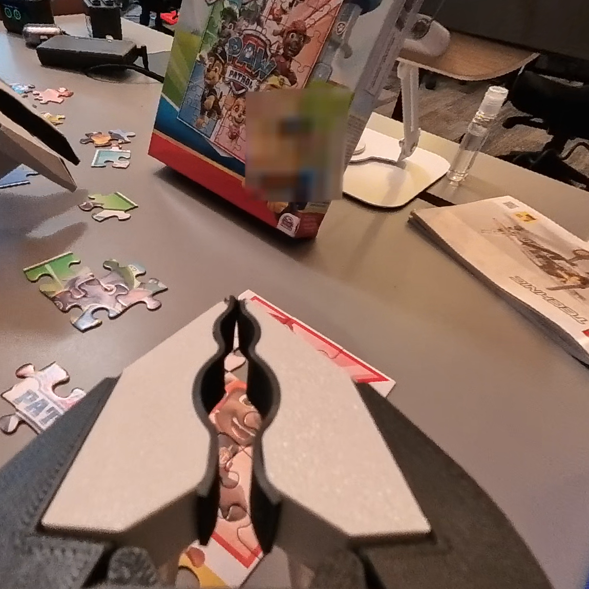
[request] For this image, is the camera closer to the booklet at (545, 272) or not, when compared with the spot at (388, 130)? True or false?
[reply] True
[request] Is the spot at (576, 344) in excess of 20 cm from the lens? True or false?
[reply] True
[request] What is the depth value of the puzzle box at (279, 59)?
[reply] 31.9 cm
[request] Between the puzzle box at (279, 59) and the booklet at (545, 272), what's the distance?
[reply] 26.5 cm
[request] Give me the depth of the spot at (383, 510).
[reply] 6.6 cm
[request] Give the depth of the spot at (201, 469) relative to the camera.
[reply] 6.9 cm
